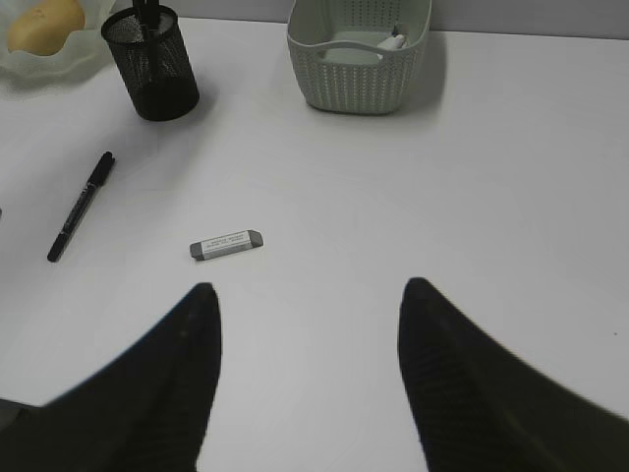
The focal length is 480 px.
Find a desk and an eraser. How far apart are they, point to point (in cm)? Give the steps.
Desk: at (511, 197), depth ≈ 45.7 cm
Eraser: at (227, 245), depth ≈ 43.1 cm
Difference across the image ≈ 26.7 cm
Depth difference = 45.7 - 43.1 = 2.6 cm
Straight-line distance = sqrt(difference across the image^2 + depth difference^2) = sqrt(26.7^2 + 2.6^2) = 26.8 cm
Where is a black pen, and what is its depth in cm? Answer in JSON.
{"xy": [80, 206], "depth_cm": 47.9}
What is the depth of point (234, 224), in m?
0.459
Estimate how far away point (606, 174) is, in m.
0.467
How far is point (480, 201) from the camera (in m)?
0.457
